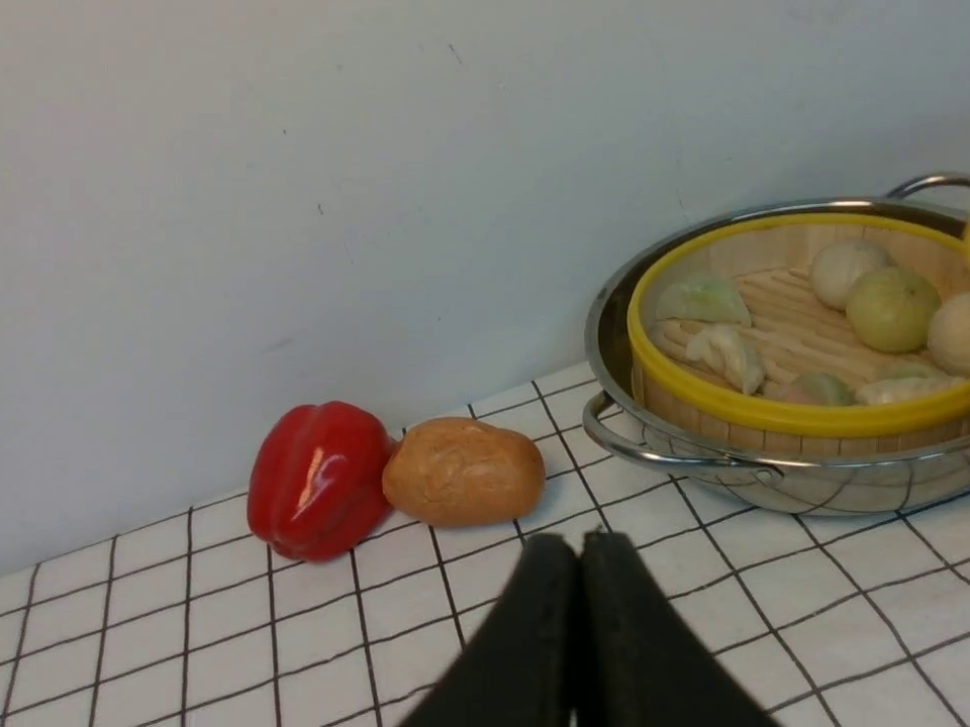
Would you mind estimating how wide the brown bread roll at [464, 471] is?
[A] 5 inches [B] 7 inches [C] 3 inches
C
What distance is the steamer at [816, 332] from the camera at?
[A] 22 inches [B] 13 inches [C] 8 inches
A
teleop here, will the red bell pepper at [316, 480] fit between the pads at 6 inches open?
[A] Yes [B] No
A
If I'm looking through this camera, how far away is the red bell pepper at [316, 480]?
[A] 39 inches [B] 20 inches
B
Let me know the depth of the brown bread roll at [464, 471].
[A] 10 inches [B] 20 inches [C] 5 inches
B
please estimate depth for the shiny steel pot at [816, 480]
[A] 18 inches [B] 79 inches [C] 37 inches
A
